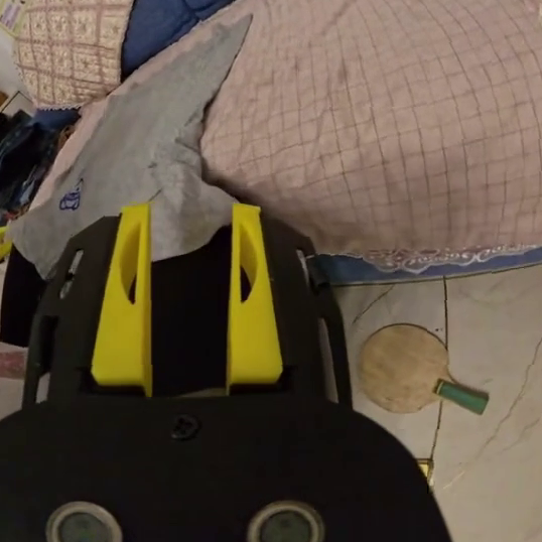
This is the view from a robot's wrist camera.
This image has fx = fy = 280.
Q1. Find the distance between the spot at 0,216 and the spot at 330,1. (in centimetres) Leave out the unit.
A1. 176.8

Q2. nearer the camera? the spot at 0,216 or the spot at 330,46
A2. spot at 330,46

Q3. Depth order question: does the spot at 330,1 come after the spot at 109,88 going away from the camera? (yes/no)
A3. no

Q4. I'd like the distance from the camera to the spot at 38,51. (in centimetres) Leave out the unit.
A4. 91.2

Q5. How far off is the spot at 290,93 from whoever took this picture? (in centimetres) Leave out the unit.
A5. 35.1

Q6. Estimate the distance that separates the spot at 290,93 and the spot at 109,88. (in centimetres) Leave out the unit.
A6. 128.3

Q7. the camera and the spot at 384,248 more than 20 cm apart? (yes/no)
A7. yes

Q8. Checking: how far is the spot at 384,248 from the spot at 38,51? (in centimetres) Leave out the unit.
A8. 199.3

